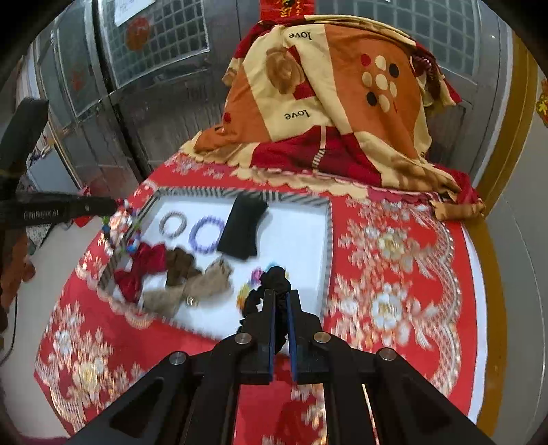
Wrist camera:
A straight line from the surface at x=275, y=193 to the surface at x=121, y=281 would be 11.1 in long.
A straight line from the surface at x=209, y=323 to the surface at x=435, y=374 would be 11.8 in long.
The estimated distance from the surface at x=398, y=173 to the surface at x=137, y=290 is 20.0 in.
